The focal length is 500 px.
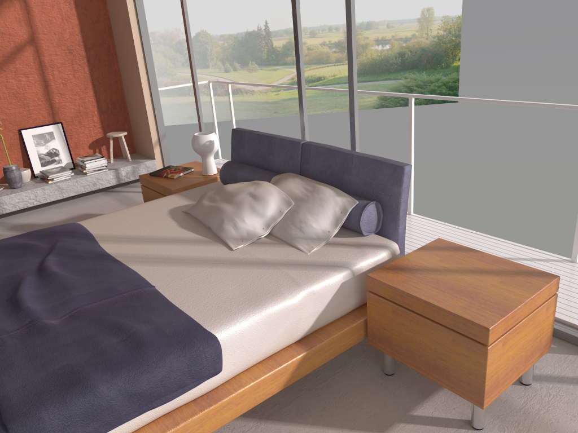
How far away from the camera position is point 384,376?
251 centimetres

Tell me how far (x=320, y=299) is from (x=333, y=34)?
2081cm

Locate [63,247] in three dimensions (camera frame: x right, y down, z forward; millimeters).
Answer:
(-1283, 175, 2848)

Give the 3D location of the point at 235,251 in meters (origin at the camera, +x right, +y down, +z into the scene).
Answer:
(-0.29, 0.19, 2.69)

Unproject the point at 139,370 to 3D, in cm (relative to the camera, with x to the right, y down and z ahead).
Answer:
(-53, 55, 179)

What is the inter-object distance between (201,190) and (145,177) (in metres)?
0.74

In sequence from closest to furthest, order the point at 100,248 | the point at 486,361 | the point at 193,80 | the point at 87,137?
the point at 486,361, the point at 100,248, the point at 193,80, the point at 87,137

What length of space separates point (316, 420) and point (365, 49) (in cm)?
2120

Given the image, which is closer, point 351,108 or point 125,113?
point 351,108

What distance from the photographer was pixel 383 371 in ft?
8.35

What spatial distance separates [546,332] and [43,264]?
246 cm

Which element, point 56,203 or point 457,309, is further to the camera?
point 56,203

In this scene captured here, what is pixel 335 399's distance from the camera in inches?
94.0

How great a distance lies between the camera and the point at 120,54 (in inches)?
233

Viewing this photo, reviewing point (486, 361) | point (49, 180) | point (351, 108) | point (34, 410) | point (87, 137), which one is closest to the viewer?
point (34, 410)

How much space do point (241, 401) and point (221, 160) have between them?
474cm

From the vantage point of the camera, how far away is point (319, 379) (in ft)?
8.30

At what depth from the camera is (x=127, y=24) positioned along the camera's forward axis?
218 inches

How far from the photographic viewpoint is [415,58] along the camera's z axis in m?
21.7

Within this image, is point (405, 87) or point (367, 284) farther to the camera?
point (405, 87)

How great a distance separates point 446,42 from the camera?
21.4 meters

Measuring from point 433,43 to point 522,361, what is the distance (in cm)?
2157

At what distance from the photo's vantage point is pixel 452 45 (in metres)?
21.5
